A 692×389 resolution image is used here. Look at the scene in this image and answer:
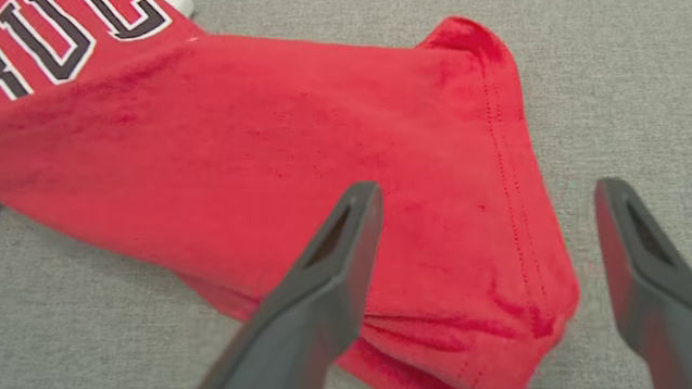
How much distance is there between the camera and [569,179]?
0.777ft

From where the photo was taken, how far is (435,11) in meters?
0.30

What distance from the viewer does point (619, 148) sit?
0.24m

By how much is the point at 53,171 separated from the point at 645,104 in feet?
0.86

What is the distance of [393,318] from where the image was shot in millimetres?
180

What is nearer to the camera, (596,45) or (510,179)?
(510,179)

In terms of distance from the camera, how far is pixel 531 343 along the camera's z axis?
160mm

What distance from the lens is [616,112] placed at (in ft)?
0.81

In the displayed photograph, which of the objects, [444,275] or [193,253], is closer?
[444,275]

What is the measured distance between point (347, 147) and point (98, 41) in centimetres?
13.0

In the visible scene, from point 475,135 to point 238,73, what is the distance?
0.326 ft

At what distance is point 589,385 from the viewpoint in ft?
0.67

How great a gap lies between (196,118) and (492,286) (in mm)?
130

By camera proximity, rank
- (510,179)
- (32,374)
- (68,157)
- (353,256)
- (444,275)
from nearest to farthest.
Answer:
(353,256) → (444,275) → (510,179) → (68,157) → (32,374)

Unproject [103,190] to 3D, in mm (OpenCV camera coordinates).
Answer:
(-90, -2, 228)

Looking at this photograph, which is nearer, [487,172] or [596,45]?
[487,172]

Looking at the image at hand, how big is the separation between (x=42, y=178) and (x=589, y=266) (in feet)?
0.72

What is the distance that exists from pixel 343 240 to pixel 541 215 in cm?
12.3

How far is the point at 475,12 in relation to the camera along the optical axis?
296 mm

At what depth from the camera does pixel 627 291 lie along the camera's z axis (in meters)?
0.08

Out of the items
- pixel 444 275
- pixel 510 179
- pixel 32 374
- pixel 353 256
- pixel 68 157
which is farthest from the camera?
pixel 32 374

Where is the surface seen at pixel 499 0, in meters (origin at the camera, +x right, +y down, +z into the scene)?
(0.089, -0.114, 0.298)

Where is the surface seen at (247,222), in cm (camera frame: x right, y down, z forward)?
(-3.5, 1.0, 20.9)
